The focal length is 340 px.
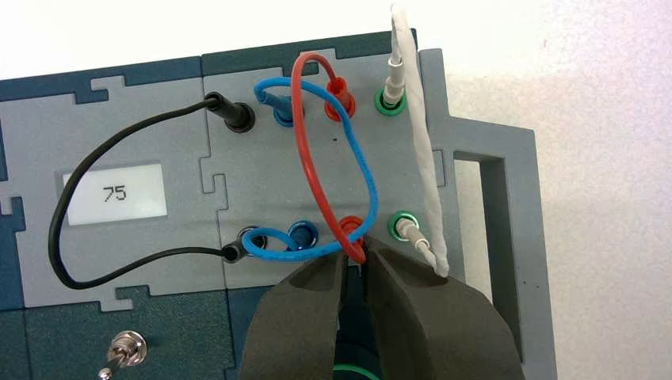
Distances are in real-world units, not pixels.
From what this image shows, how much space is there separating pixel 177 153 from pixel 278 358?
124mm

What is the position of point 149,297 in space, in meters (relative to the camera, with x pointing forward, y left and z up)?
(0.163, 0.089, -0.052)

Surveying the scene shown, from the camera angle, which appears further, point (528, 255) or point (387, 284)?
point (528, 255)

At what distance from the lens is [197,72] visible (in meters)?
0.16

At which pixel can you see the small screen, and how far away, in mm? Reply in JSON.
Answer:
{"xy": [116, 194], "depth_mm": 163}

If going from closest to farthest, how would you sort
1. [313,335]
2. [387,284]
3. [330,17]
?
[313,335]
[387,284]
[330,17]

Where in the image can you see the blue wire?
(367, 169)

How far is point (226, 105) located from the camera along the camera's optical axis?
0.14 m

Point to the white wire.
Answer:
(421,134)

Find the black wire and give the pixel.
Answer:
(57, 218)

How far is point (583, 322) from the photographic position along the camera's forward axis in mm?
233

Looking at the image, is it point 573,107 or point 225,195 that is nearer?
point 225,195

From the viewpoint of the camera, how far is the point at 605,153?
9.07 inches

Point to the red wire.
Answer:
[307,158]

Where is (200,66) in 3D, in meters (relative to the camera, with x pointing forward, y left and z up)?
(0.161, 0.062, 0.061)

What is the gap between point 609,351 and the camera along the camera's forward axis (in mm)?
233

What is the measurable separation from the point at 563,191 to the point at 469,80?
0.10 metres

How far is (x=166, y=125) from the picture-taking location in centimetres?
16.2

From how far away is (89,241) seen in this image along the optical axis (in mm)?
164

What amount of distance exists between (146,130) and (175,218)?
4.5cm

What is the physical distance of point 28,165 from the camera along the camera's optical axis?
164 millimetres

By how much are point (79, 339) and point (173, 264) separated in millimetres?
61
